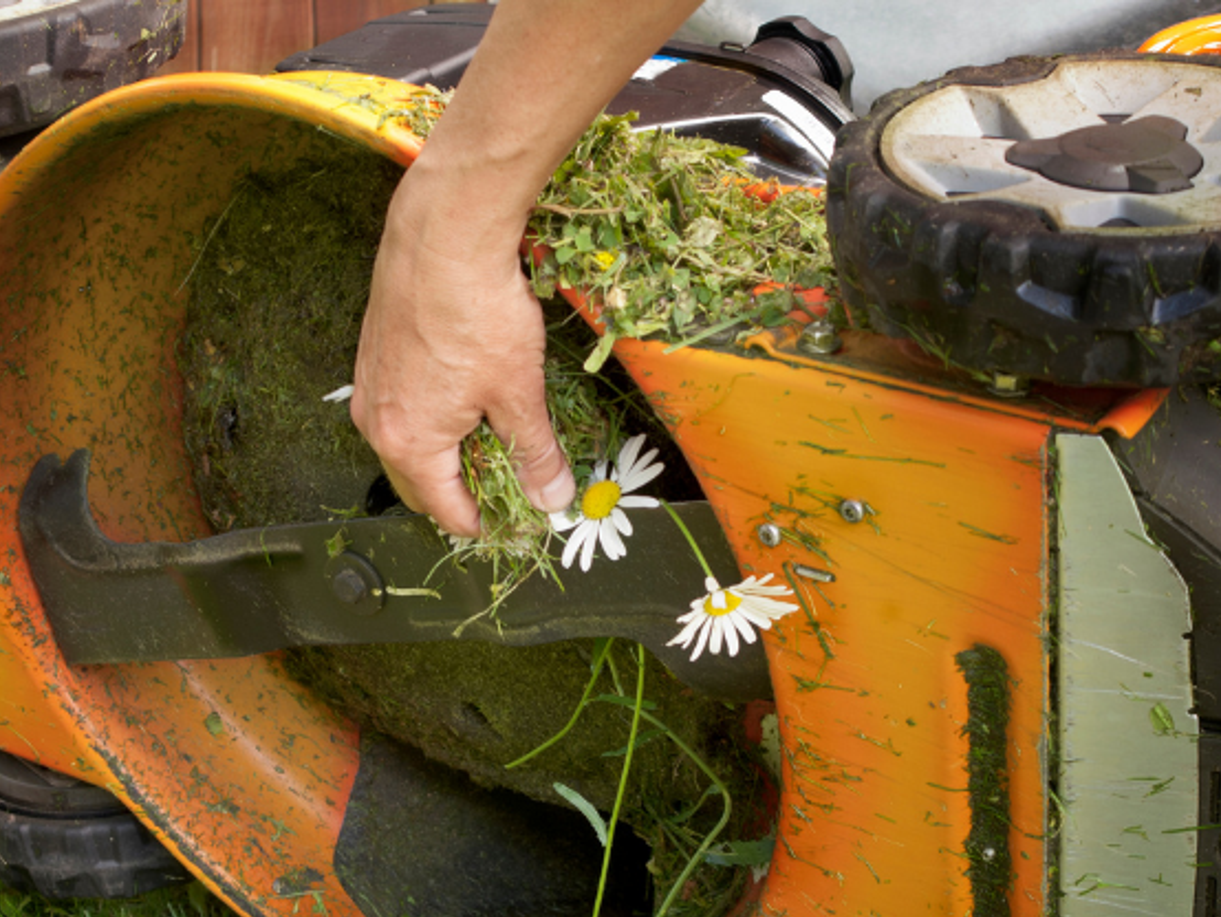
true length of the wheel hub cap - 2.8 in
